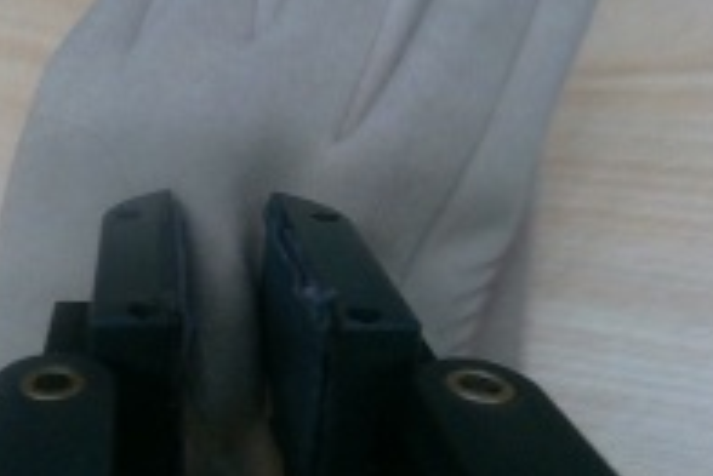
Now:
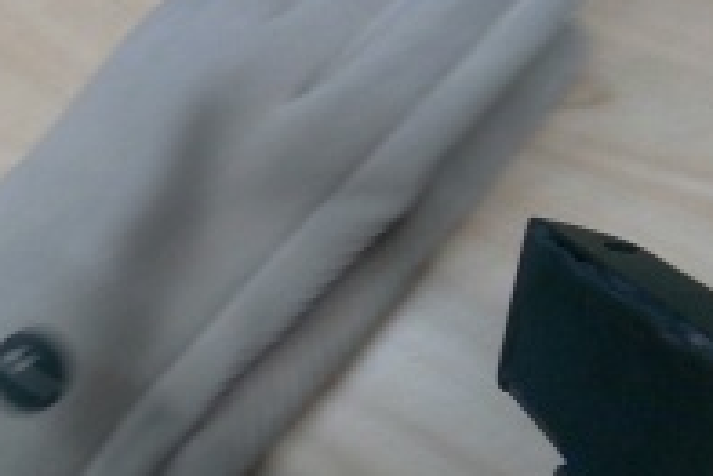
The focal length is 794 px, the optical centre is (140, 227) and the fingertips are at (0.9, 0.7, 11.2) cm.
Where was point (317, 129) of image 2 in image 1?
[393, 171]
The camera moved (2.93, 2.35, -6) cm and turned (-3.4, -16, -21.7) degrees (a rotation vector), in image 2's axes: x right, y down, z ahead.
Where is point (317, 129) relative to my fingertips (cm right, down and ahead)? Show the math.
Same point in image 1: (393, 171)
Lens distortion: small
Corrected for the turn = (393, 171) rotated by (3.4, 16, 21.7) degrees = (678, 271)
Shift in x = 678 - 317 = 361 px
Pixels from centre = 678 - 140 = 538 px
Depth = (focal length · move right - pixels from centre · move ahead) / shift = (794 · 2.93 - 538 · (-6)) / 361 = (2326.42 - (-3228)) / 361 = 5554.42 / 361 = 15.4 cm
Right of the camera = (x - centre x) · depth / focal length = (317 - 140) · 15.4 / 794 = 3.4 cm
Down from the camera = (y - centre y) · depth / focal length = (129 - 227) · 15.4 / 794 = -1.9 cm
From the fingertips = (right, down, depth) - fingertips = (3.4, -1.9, 15.4) - (0.9, 0.7, 11.2) = (2.5, -2.6, 4.2) cm
Would closing now pinch that exact spot? no
